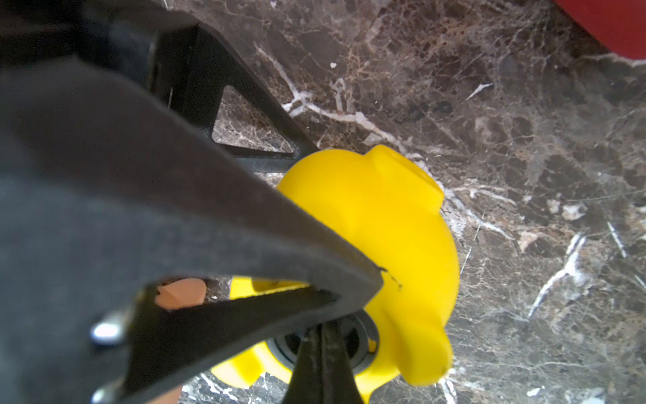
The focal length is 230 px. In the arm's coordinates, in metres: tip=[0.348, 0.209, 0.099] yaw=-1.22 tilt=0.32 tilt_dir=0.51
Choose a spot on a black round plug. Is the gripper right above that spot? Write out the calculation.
Black round plug: pixel (364, 336)
Spot straight below the gripper: (329, 251)
Error right in the picture ≈ 0.016 m
Error up in the picture ≈ 0.006 m, after correcting for the viewing angle (in raw pixels, the point is below the landing spot)
Picture right, in the arm's axes = (cos(yaw), sin(yaw)) = (cos(-1.22), sin(-1.22)) = (0.344, -0.939)
Picture up, in the arm's axes = (-sin(yaw), cos(yaw)) = (0.939, 0.344)
Move = error right * picture right + error up * picture up = 0.016 * (0.344, -0.939) + 0.006 * (0.939, 0.344) = (0.011, -0.013) m
Goal = tip + move = (0.348, 0.209) + (0.011, -0.013) = (0.359, 0.196) m
Length of the move = sqrt(0.011^2 + (-0.013)^2) = 0.017 m
Lined up (within 0.02 m)? 0.017 < 0.02, so yes
